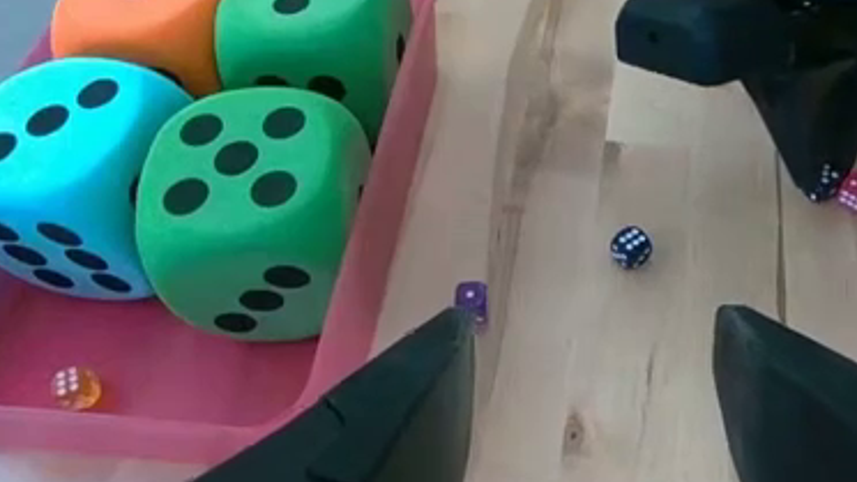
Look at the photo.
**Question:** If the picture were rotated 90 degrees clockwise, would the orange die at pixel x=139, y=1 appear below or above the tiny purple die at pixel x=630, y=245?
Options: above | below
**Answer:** above

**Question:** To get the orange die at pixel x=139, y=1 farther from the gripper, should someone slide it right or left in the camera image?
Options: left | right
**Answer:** left

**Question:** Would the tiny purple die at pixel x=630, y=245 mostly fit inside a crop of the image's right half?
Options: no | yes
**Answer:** yes

